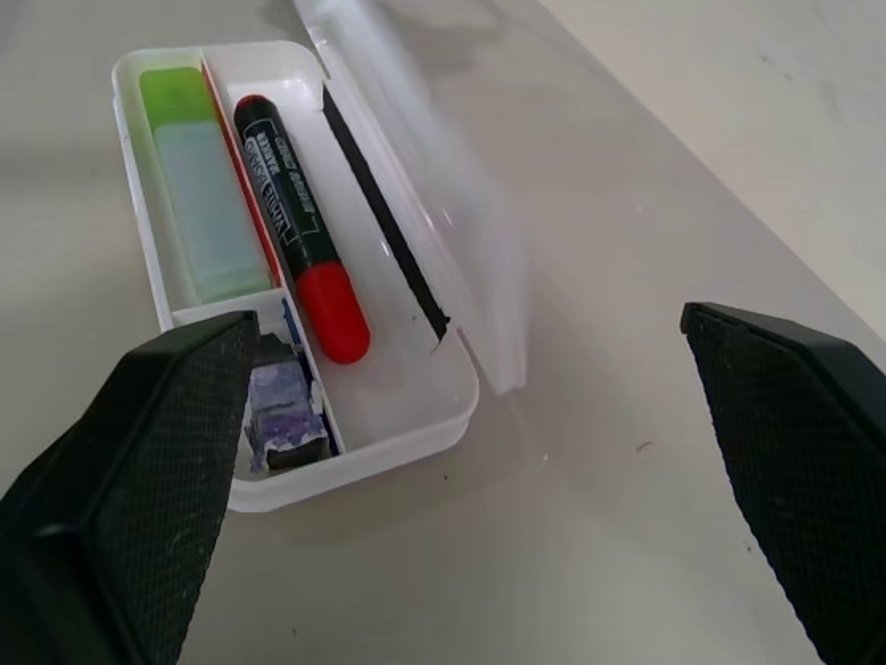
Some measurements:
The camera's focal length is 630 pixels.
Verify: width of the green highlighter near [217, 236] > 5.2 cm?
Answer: No.
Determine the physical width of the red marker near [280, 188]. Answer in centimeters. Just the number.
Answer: 1.8
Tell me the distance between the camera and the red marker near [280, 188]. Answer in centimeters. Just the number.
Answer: 23.8
